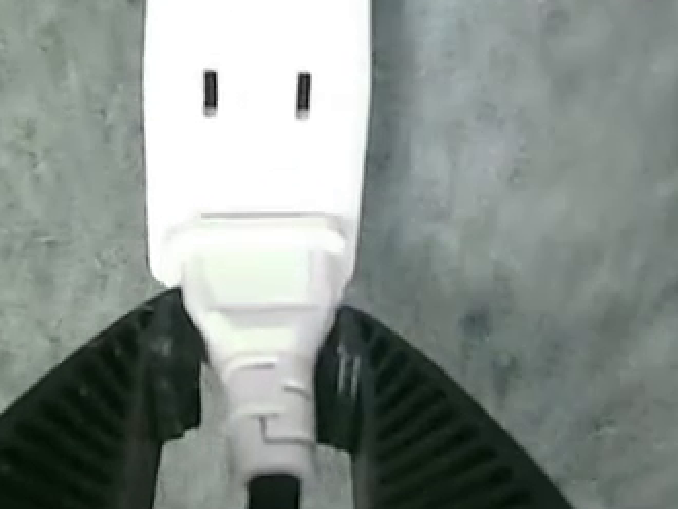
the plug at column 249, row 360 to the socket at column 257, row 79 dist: 3.4 cm
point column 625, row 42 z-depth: 12.7 cm
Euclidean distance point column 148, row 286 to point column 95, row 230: 1.3 cm
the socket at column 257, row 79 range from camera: 11.0 cm
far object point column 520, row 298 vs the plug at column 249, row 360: point column 520, row 298
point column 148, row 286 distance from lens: 15.0 cm
